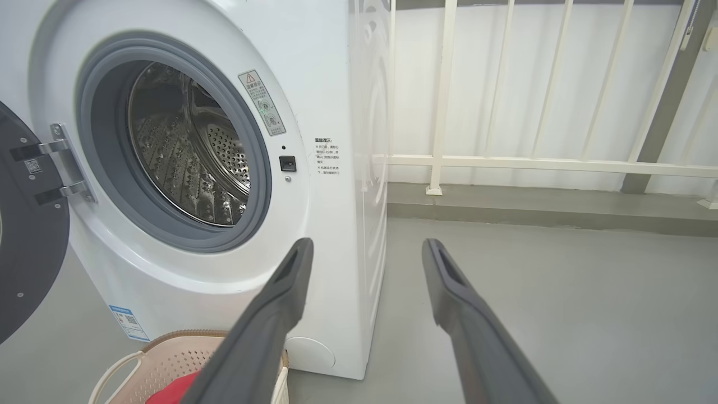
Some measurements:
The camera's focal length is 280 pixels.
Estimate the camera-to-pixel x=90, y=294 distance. 882 mm
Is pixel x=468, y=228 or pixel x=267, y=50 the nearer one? pixel x=267, y=50
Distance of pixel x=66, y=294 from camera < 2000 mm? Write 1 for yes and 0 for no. 1
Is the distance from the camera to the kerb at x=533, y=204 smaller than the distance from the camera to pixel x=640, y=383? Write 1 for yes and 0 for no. 0
